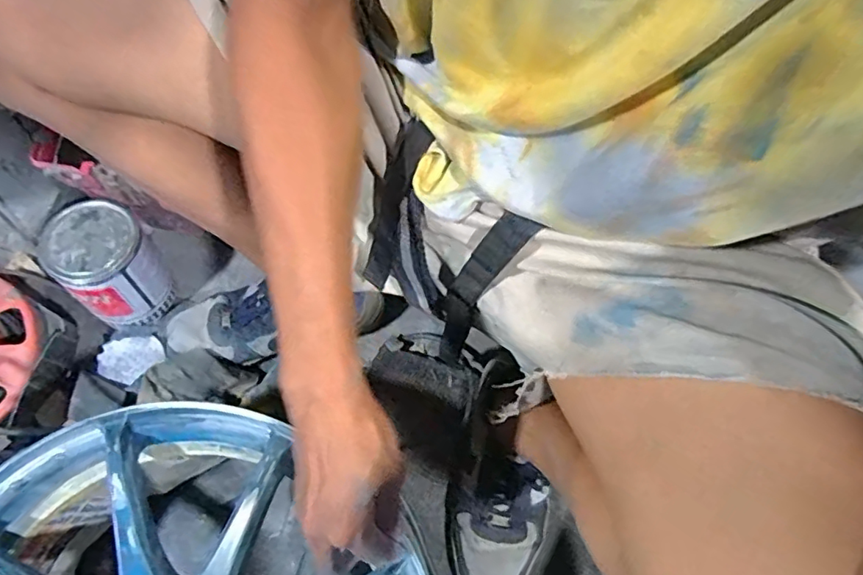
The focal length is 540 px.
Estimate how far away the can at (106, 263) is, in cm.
63.3
